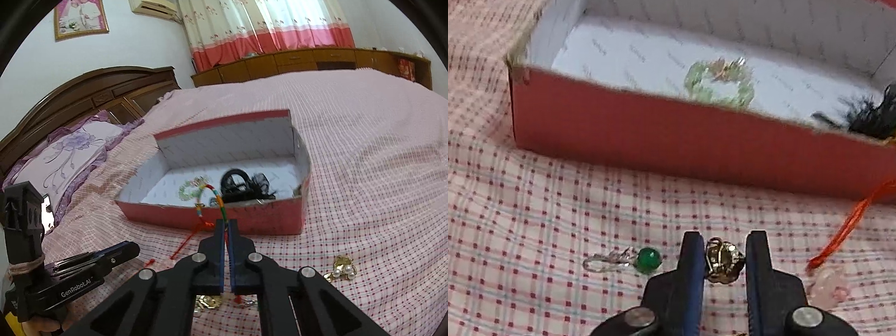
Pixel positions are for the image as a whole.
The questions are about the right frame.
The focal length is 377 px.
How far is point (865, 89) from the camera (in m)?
0.311
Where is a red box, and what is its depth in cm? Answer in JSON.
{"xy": [716, 143], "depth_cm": 15.5}
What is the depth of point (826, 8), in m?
0.285
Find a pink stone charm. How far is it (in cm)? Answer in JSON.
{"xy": [830, 290], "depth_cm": 14.5}
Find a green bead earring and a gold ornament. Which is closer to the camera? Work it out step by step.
Green bead earring: pixel (631, 260), depth ≈ 13.6 cm
Gold ornament: pixel (723, 260), depth ≈ 11.5 cm
Depths: 11.5 < 13.6
Closer: gold ornament
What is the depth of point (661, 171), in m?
0.164
